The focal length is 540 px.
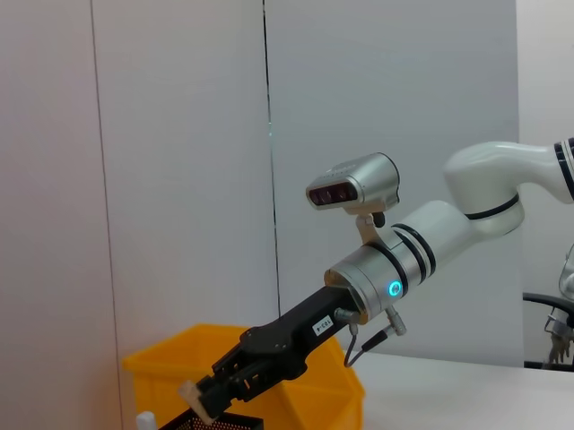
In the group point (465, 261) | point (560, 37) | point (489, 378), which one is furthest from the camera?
point (560, 37)

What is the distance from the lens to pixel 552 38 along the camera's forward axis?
2.368 m

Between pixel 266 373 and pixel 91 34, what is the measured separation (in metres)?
0.411

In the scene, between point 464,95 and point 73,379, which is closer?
point 73,379

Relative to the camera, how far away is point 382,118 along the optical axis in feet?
2.947

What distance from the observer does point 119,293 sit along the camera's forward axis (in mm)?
627

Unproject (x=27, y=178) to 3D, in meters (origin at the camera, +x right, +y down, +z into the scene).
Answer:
(-0.240, -0.036, 0.522)

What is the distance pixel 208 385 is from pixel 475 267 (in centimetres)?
55.8

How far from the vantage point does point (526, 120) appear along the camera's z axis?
242.9 cm

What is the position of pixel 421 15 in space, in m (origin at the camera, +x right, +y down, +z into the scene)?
(0.222, -0.318, 0.867)

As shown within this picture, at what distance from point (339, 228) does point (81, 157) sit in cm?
48.2

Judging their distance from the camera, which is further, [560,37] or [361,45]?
[560,37]

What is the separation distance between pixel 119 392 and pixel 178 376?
128mm

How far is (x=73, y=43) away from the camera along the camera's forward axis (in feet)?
1.899

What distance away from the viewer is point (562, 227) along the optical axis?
2.417m

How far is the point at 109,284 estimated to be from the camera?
24.18 inches

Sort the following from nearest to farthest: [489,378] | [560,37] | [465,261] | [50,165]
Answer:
[50,165], [489,378], [465,261], [560,37]

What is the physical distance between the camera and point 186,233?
2.444 feet

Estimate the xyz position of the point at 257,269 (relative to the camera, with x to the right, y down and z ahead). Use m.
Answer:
(-0.039, 0.089, 0.925)

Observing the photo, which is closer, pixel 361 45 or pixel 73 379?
pixel 73 379

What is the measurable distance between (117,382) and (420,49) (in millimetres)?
656

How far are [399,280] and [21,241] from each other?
35.1 cm

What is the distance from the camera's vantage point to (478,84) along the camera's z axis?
84.3cm
